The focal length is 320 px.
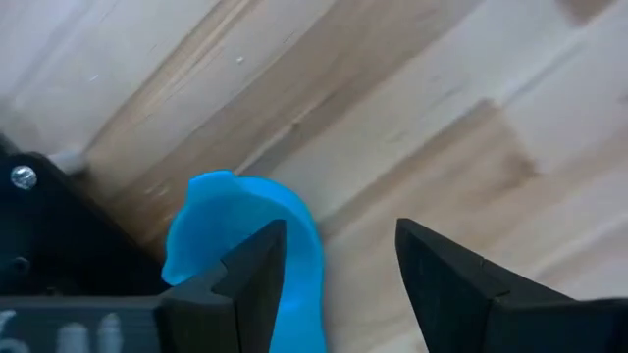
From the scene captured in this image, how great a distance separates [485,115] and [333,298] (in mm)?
115

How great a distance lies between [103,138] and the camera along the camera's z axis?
14.7cm

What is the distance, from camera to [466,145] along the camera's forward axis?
0.464 ft

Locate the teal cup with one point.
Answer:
[218, 227]

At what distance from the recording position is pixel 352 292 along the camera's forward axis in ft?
0.54

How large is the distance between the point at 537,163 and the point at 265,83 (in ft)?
0.42

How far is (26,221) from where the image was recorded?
0.421ft

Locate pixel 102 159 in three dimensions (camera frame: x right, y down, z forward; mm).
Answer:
(-101, -9, 150)

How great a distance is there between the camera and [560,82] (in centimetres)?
13.3

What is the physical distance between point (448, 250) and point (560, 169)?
0.10 m

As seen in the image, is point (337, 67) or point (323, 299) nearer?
point (337, 67)

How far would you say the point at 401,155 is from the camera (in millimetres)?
144

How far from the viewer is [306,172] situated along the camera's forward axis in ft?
0.48

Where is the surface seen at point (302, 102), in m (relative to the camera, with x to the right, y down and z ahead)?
(-0.006, -0.033, 0.139)

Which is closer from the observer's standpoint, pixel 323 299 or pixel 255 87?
pixel 255 87

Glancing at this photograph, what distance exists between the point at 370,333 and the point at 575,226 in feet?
0.38

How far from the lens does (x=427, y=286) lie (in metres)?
0.08

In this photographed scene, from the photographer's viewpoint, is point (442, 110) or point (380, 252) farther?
point (380, 252)
